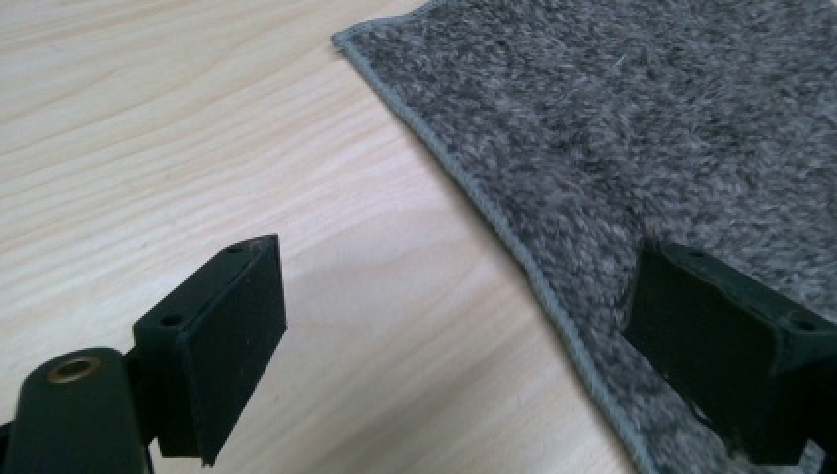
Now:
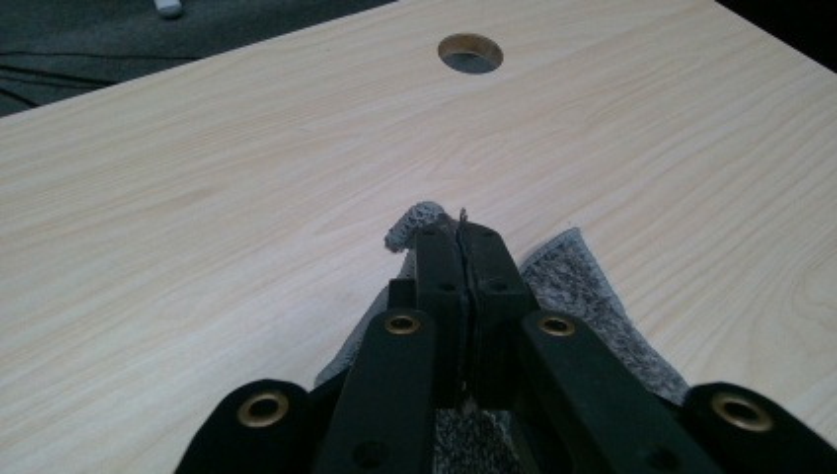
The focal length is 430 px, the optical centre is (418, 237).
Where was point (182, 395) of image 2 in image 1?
[290, 0]
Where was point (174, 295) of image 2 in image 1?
out of view
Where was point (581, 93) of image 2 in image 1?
out of view
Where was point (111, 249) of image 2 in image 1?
out of view
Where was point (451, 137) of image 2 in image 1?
out of view
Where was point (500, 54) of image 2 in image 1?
out of view
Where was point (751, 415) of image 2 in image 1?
on the gripper
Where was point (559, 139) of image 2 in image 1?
out of view
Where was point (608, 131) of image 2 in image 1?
out of view
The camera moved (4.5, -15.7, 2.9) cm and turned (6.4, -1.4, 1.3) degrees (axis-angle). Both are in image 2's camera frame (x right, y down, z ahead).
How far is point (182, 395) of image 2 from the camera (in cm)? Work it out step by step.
Match in image 1: (290, 0)
Lens distortion: small
Without the rotation = (290, 0) rotated by (-6.4, 1.4, -1.3) degrees = (303, 63)
Shift in y = 63 − 395 = -332 px
Pixels from centre = 63 − 237 = -174 px
Depth = (focal length × move down − pixels from centre × move ahead) / shift = (430 × (-15.7) − (-174) × 2.9) / (-332) = (-6751 − (-504.6)) / (-332) = -6246.4 / (-332) = 18.8 cm
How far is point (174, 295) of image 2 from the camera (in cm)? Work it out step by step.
Match in image 1: out of view, so can't triangulate
Estimated depth ≈ 20.9 cm
